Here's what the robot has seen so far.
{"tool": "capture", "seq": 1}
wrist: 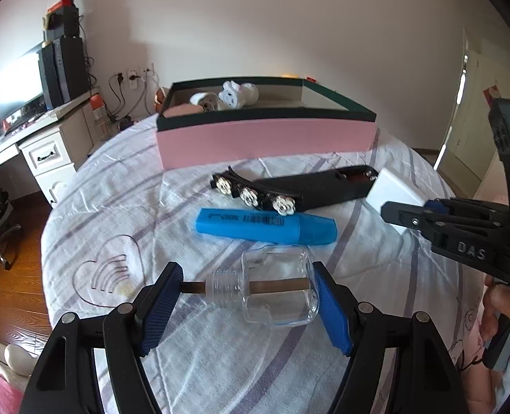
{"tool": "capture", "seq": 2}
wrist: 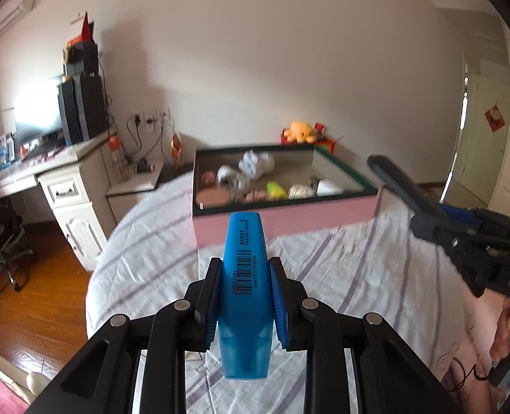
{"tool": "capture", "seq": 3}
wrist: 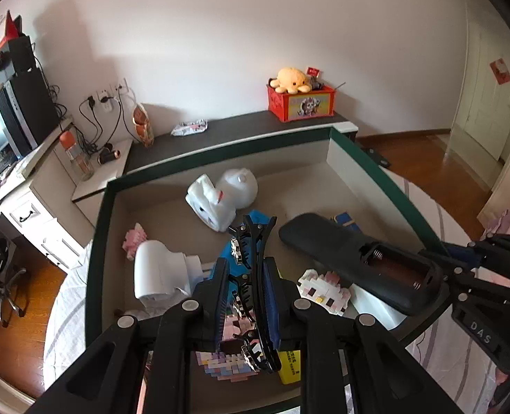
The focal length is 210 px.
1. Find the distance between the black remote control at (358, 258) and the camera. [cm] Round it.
13cm, roughly.
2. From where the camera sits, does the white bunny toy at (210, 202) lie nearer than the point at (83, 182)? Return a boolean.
True
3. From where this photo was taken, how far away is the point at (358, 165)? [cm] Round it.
Depth: 22cm.
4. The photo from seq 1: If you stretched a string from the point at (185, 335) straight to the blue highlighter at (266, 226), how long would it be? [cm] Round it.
Roughly 9cm in a straight line.
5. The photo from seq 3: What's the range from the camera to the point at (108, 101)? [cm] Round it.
Depth: 80cm.
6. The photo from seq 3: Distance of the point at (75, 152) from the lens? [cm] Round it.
Around 68cm.
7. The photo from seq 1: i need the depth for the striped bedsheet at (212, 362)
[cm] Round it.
It's about 9cm away.
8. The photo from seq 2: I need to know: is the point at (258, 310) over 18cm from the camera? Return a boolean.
False
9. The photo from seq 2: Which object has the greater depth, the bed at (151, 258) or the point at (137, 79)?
Farther: the point at (137, 79)
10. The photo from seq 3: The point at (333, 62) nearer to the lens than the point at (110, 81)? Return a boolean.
False
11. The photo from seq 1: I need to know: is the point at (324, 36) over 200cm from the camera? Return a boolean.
False
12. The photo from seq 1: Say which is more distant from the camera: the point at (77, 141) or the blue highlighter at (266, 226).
The point at (77, 141) is farther.
